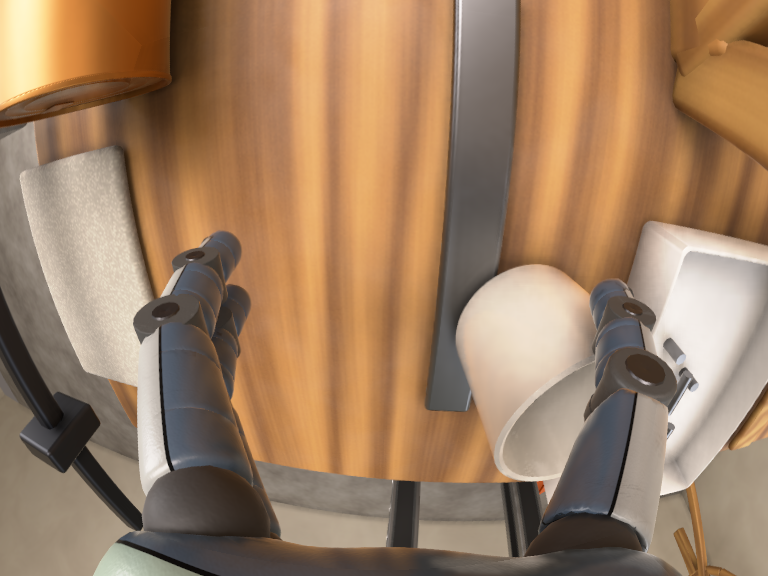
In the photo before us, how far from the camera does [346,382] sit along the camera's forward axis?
10.12 inches

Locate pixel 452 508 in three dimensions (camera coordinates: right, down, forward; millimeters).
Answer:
(407, 1310, 1830)

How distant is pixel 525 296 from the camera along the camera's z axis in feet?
0.539

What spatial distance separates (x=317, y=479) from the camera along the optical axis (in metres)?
1.786

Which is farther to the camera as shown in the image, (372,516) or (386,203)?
(372,516)

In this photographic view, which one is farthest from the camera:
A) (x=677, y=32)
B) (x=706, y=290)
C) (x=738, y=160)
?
(x=706, y=290)

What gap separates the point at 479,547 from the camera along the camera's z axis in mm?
1731

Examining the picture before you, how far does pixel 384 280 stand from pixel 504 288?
0.072 metres

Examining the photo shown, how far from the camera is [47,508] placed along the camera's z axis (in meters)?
1.462

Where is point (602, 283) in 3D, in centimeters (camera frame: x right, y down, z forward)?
(8.2, -0.2, 11.8)

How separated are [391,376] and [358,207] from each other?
12.2cm

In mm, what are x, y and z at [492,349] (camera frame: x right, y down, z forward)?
(50, 28, 158)

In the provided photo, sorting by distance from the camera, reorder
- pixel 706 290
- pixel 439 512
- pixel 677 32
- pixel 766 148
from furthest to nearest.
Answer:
pixel 439 512 > pixel 706 290 > pixel 677 32 > pixel 766 148

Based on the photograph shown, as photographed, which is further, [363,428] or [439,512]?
[439,512]

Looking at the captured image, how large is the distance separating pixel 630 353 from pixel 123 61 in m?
0.209

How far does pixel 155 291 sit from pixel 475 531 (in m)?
2.327

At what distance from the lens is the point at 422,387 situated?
0.253m

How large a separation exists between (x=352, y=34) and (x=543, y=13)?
101mm

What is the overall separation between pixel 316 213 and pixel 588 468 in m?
0.182

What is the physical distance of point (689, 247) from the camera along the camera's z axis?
5.46 inches

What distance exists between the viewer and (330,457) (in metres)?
0.306

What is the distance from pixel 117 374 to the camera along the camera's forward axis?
0.906 ft
